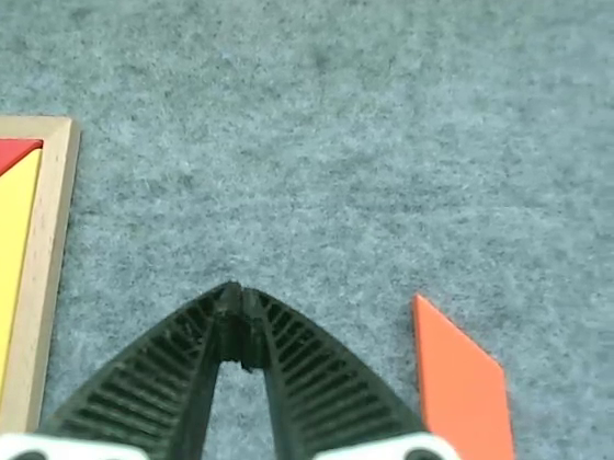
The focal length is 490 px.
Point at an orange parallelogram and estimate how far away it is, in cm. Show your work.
Pixel: (459, 390)
Endpoints: (418, 385), (505, 376)
Size in the image = sqrt((505 - 418)^2 + (385 - 376)^2) = 87 px
Actual size: about 2.7 cm
Distance from the camera = focal length * actual size / size in the image = 490 * 2.7 / 87 = 15.2 cm
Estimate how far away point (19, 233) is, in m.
0.172
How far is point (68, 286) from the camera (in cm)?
17.6
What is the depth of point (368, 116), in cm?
18.8
